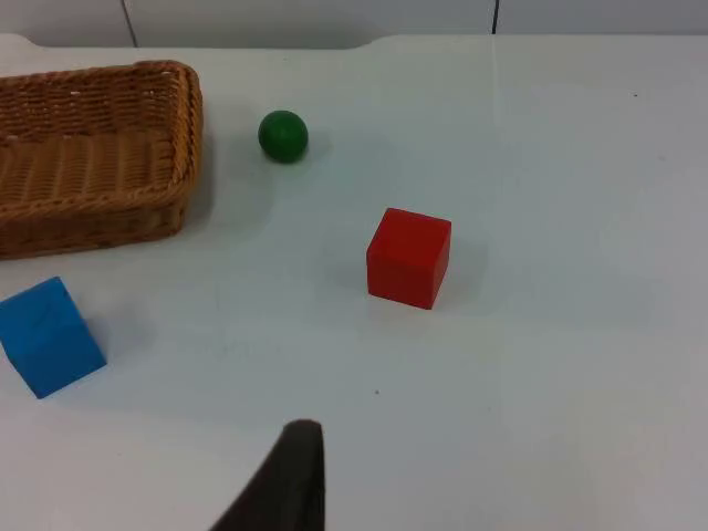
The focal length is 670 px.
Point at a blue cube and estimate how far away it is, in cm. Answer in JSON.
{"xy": [52, 351], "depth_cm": 43.4}
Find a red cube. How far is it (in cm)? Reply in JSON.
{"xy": [409, 249], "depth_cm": 46.1}
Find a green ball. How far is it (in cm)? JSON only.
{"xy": [283, 129], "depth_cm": 57.5}
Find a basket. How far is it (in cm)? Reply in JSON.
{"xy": [102, 143], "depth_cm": 60.7}
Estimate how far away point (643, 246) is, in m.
0.520
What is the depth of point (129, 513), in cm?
39.9
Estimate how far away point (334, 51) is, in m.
0.716
